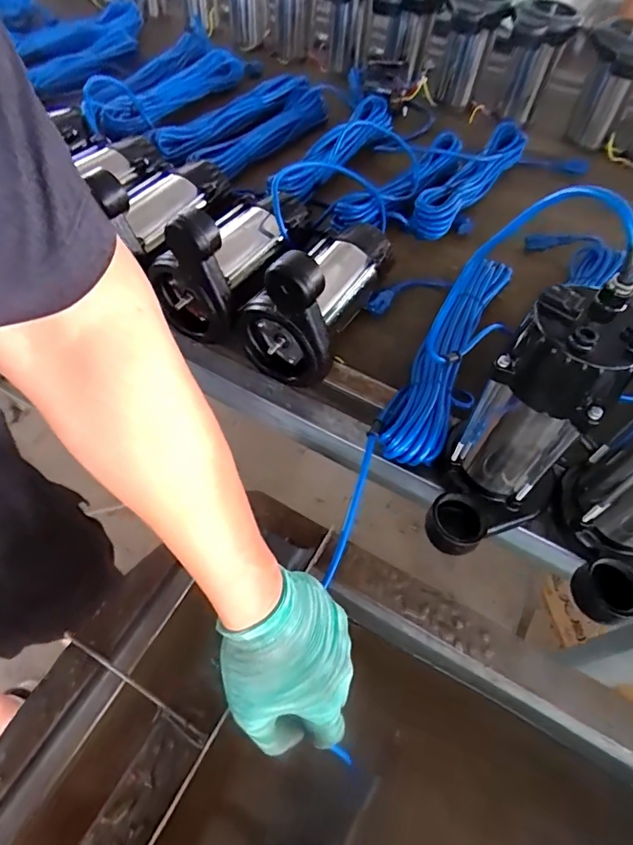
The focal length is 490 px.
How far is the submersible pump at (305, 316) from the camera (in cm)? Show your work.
Opposite edges: (370, 225), (277, 381)
Actual size ≈ 22.0 cm
Size in pixels = sqrt((370 - 277)^2 + (381 - 225)^2) = 182 px
Distance = focal length * actual size / size in pixels = 490 * 22.0 / 182 = 59.2 cm
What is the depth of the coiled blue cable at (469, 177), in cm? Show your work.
Opposite edges: (413, 234), (519, 128)
Actual size ≈ 25.2 cm
Size in pixels = sqrt((519 - 413)^2 + (234 - 128)^2) = 150 px
Distance = focal length * actual size / size in pixels = 490 * 25.2 / 150 = 82.3 cm
